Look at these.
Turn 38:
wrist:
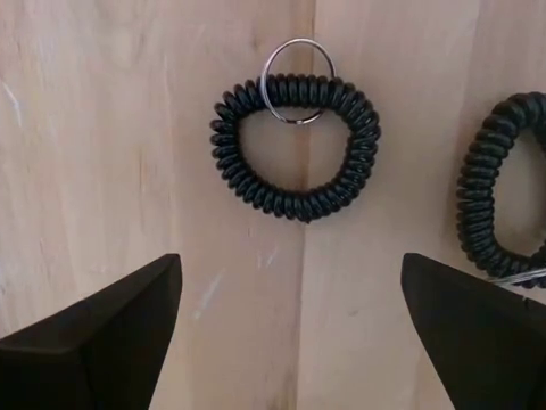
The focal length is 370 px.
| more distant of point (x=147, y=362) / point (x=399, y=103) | Point (x=399, y=103). |
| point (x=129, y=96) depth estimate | 0.120 m. |
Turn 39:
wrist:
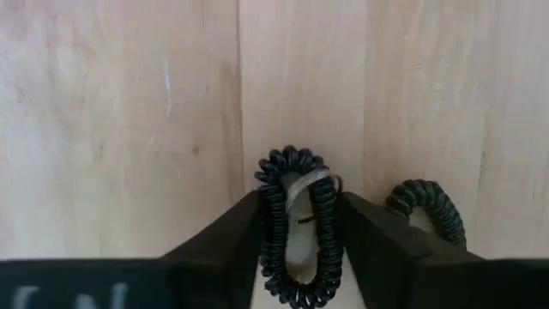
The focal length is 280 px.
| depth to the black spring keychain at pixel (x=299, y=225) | 0.100 m. |
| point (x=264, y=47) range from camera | 0.087 m. |
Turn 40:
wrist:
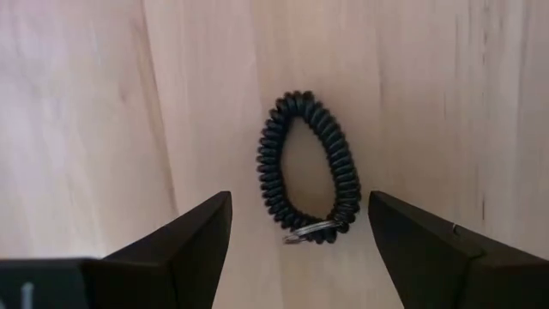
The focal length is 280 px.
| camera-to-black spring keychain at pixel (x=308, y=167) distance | 0.114 m. |
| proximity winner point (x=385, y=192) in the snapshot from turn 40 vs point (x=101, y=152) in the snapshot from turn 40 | Point (x=385, y=192) in the snapshot from turn 40. |
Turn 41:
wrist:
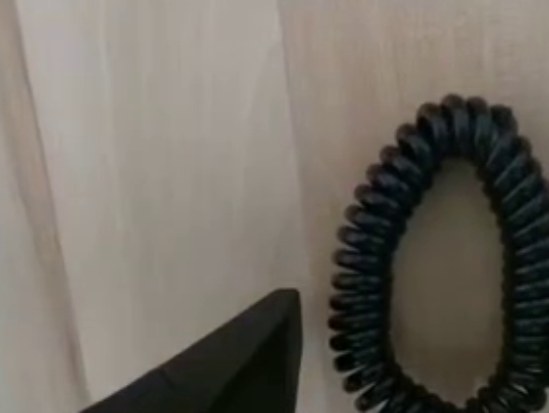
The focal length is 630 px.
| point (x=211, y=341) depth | 0.085 m. |
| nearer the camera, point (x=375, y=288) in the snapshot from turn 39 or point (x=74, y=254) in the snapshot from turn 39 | Point (x=375, y=288) in the snapshot from turn 39. |
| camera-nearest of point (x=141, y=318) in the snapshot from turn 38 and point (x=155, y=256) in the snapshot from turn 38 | Point (x=141, y=318) in the snapshot from turn 38. |
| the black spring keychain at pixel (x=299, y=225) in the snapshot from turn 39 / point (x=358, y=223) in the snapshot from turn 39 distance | 0.022 m. |
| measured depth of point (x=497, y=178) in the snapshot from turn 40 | 0.103 m. |
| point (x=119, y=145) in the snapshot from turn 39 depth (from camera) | 0.095 m. |
